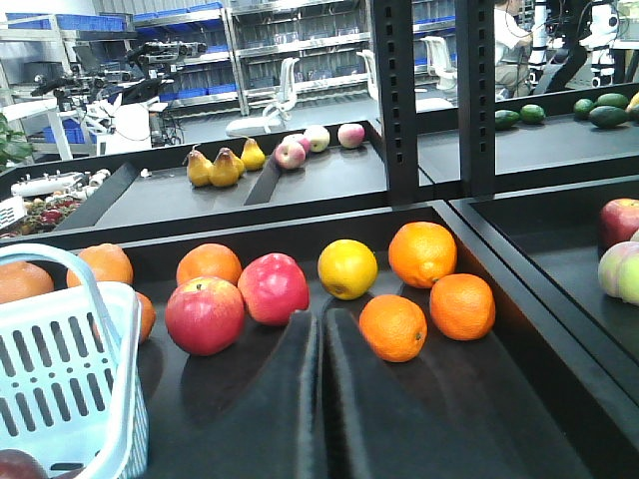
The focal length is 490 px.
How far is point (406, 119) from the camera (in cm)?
76.9
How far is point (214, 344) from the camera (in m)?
0.576
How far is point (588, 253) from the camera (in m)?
0.707
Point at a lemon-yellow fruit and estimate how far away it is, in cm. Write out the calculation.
Position in the image: (348, 267)
Opposite edges: (347, 239), (347, 299)
Span in the image = 299 - 239 = 60 px
Physical span ≈ 8.0 cm
Distance = focal length · physical span / span in the image = 490 · 8.0 / 60 = 65.3 cm
